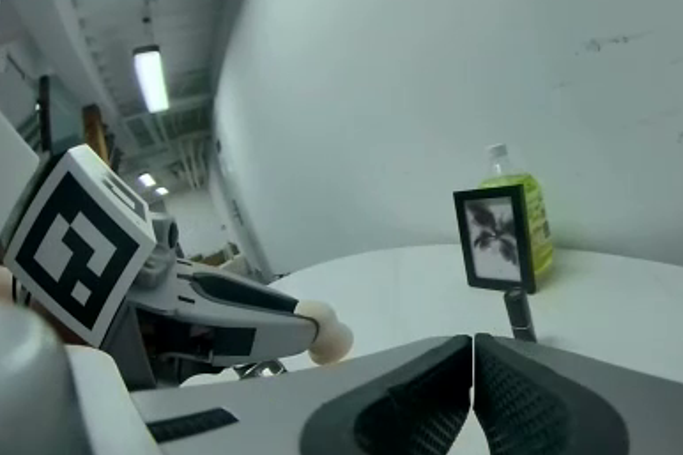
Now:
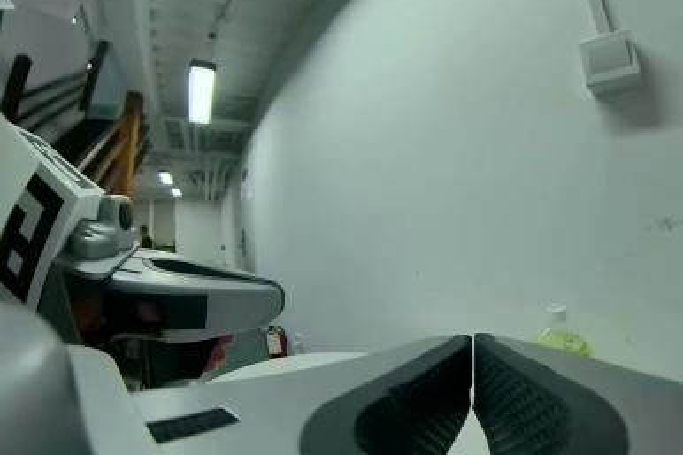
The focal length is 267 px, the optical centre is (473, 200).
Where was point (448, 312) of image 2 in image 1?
[415, 195]
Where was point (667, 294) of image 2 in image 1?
[608, 118]
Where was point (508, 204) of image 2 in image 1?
[443, 69]
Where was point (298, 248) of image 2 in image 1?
[282, 192]
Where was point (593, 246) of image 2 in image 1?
[526, 86]
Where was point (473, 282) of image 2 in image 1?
[428, 157]
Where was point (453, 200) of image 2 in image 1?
[396, 84]
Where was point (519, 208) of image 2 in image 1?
[453, 69]
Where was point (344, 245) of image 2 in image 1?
[317, 168]
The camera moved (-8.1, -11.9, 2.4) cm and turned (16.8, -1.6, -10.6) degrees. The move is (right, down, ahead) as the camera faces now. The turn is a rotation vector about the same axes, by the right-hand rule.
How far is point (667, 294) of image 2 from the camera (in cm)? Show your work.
Match in image 1: (608, 118)
Lens distortion: too large to triangulate
Estimated depth ≈ 34.9 cm
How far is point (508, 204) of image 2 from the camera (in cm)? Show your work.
Match in image 1: (443, 69)
Lens distortion: too large to triangulate
Estimated depth ≈ 53.1 cm
